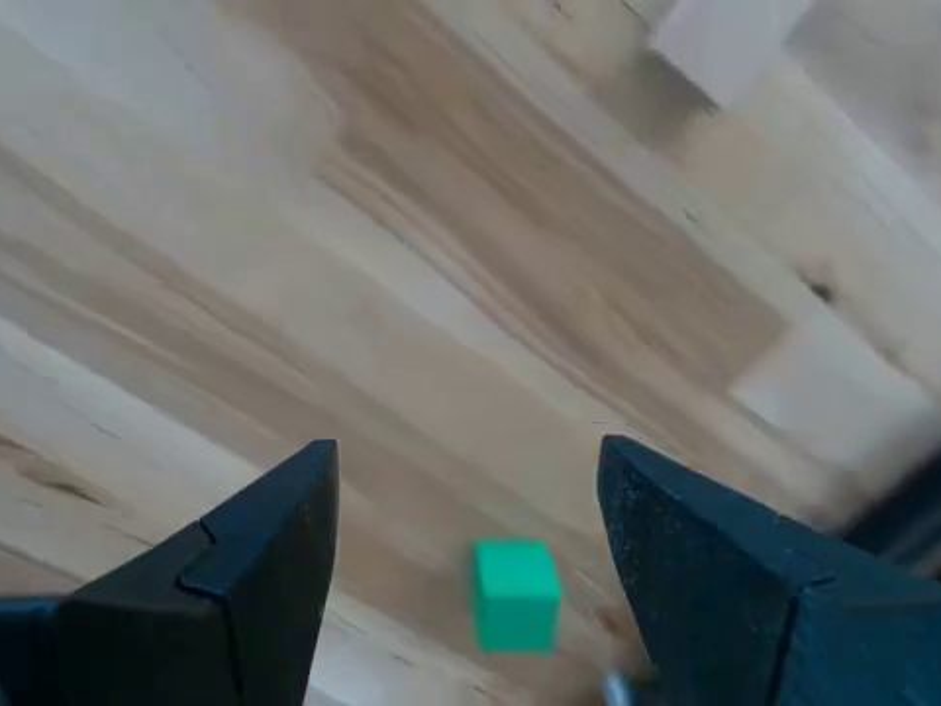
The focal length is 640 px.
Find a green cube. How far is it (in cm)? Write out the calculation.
Location: (518, 591)
Edge pixels: (517, 540), (517, 652)
Size in pixels = 652 − 540 = 112 px
Actual size ≈ 4.3 cm
Distance = focal length × actual size ÷ size in pixels = 640 × 4.3 ÷ 112 = 24.6 cm
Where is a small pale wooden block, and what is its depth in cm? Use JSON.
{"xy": [720, 38], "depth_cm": 19.8}
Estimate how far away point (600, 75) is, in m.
0.201
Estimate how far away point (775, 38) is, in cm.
19.8
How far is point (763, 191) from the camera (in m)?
0.217
